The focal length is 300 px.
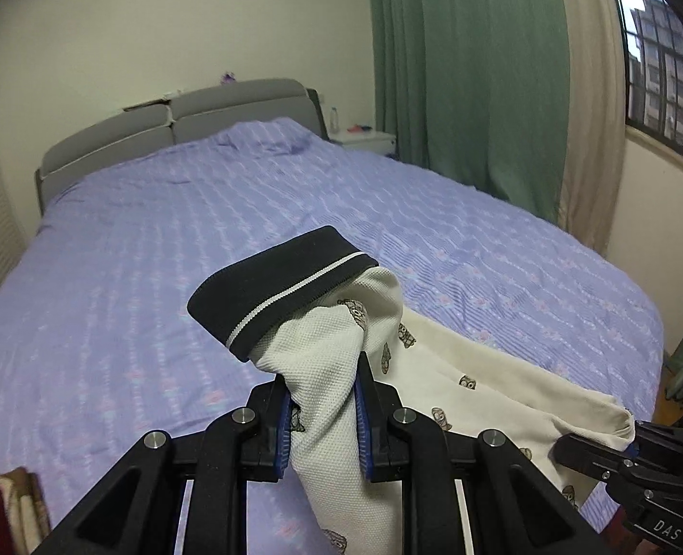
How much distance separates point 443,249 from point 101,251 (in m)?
0.823

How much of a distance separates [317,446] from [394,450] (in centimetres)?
3.4

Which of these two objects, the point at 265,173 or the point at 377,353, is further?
the point at 265,173

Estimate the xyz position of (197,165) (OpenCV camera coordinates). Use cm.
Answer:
(-59.3, -47.3, 107.1)

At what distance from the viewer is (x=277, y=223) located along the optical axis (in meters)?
0.626

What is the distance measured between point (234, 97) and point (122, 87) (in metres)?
0.778

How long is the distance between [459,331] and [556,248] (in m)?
0.413

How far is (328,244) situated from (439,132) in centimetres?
190.4

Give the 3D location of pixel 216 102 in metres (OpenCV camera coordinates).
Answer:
(-0.709, -1.034, 1.404)

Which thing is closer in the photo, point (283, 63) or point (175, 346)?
point (175, 346)

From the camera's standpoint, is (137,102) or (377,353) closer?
(377,353)

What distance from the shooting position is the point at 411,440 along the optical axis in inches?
2.60

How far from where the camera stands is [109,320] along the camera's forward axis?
394 millimetres

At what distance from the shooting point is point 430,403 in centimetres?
13.8

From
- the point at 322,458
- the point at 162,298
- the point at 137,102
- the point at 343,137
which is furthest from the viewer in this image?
the point at 343,137

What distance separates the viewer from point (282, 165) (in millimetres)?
976

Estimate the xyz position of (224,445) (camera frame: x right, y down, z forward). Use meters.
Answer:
(-0.029, 0.042, 0.062)

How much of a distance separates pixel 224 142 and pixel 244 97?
0.512m

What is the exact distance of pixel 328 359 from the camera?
98 mm

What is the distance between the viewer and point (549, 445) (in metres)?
0.129

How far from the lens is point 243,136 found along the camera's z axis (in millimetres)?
1178

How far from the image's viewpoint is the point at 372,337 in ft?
0.441

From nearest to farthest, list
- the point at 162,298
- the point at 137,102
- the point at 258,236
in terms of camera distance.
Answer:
the point at 162,298 → the point at 258,236 → the point at 137,102
